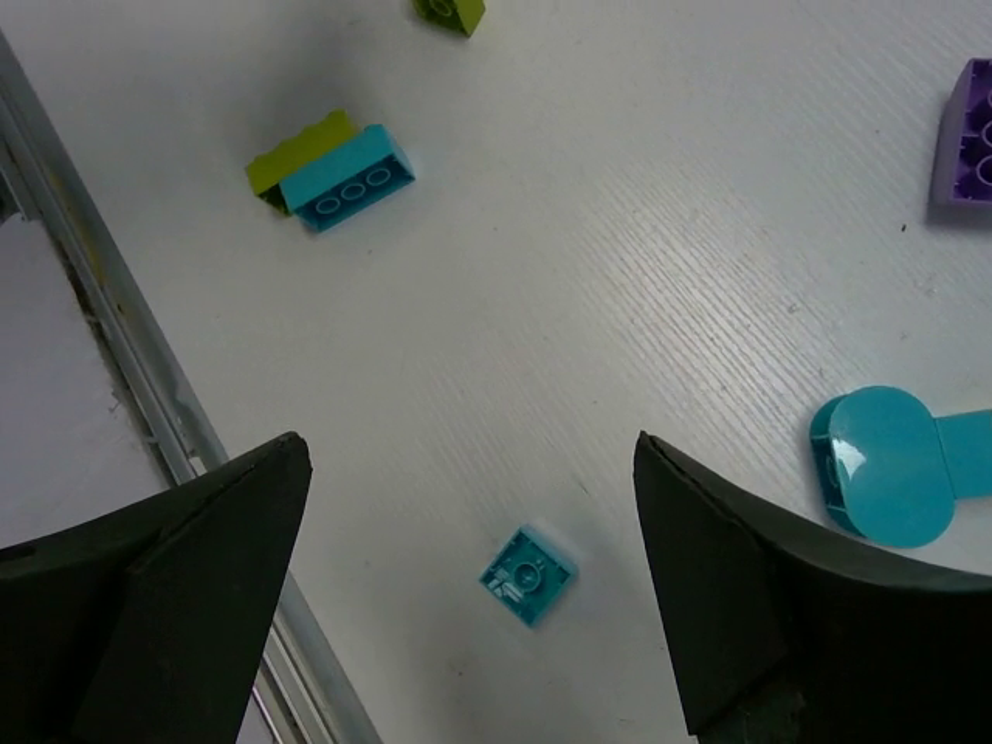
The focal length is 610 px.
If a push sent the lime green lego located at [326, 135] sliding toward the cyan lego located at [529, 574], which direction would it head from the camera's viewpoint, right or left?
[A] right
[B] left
[A]
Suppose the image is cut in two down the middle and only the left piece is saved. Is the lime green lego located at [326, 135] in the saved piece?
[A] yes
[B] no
[A]
